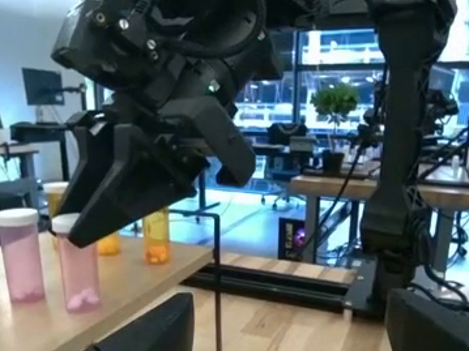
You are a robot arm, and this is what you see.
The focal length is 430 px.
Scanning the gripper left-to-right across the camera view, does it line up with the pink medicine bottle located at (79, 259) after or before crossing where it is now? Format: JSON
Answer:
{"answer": "before"}
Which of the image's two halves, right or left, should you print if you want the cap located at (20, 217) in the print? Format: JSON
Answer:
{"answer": "left"}
